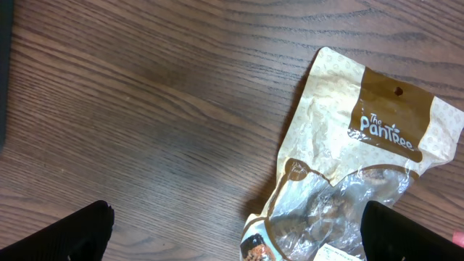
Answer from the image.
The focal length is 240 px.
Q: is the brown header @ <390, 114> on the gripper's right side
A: Yep
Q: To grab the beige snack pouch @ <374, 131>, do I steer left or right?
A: To bring the tool in line with the beige snack pouch @ <374, 131>, nudge it right.
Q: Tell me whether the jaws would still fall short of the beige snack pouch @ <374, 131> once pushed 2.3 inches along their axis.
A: Yep
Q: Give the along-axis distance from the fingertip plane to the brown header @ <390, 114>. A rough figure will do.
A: The fingertips would come level with the brown header @ <390, 114> after a forward move of 4 inches.
